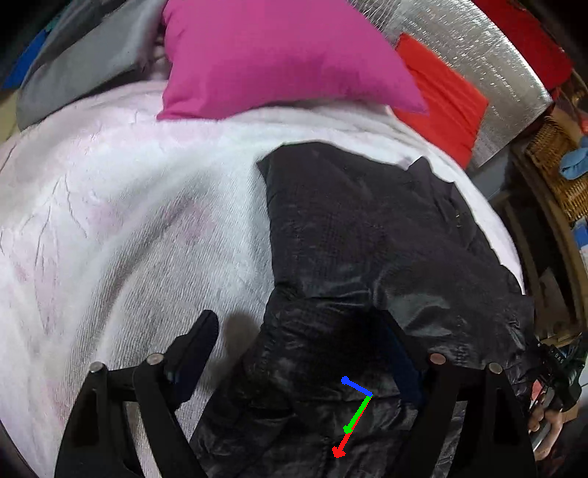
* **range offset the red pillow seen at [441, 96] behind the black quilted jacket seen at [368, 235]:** 32cm.
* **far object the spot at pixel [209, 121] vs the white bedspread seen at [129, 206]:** The spot at pixel [209, 121].
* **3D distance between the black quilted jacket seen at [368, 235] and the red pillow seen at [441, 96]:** 69cm.
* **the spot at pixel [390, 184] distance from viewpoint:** 22cm.
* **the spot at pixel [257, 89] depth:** 19cm.
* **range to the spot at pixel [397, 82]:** 23cm.
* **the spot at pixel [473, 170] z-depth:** 70cm.
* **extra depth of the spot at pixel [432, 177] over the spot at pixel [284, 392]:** 19cm.
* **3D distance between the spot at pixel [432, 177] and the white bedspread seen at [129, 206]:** 37cm.
